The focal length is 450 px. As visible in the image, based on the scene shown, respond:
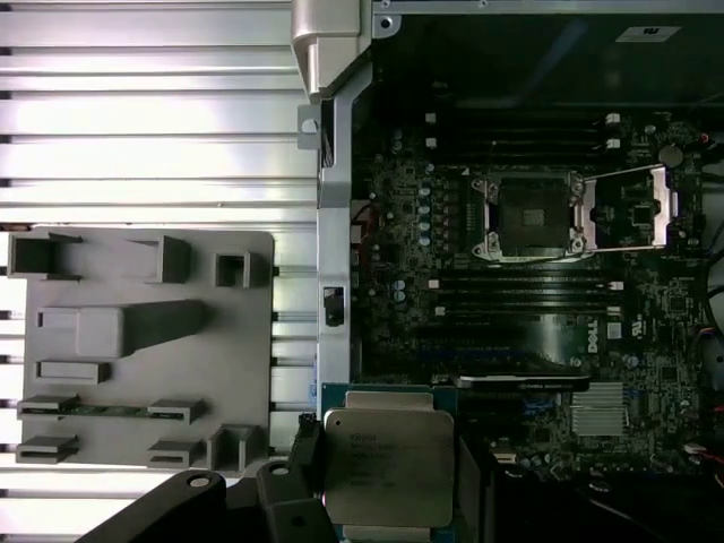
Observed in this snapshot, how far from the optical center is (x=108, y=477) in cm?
39.6

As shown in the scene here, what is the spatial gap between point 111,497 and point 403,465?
37.1cm

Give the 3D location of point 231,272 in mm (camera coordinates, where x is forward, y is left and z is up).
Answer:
(377, 108, 7)

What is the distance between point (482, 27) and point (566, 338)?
0.825ft

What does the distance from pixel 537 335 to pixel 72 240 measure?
1.334 ft

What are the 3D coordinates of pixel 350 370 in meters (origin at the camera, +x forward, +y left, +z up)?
(0.226, 0.005, -0.045)

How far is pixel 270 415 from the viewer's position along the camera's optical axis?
0.393m

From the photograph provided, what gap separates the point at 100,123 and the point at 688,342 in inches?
21.52

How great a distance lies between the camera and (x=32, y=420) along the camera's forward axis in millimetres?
368

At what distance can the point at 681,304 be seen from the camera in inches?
14.60

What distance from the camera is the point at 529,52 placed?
27.8 cm

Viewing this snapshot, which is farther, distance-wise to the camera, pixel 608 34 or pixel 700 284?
pixel 700 284

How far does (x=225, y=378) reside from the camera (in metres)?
0.390

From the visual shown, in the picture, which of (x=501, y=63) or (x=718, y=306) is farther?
(x=718, y=306)

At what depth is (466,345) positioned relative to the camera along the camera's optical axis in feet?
1.225

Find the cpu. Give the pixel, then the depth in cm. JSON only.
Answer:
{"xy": [387, 466], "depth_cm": 14.3}

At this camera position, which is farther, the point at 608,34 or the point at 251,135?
the point at 251,135

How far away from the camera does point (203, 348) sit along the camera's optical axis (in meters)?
0.391
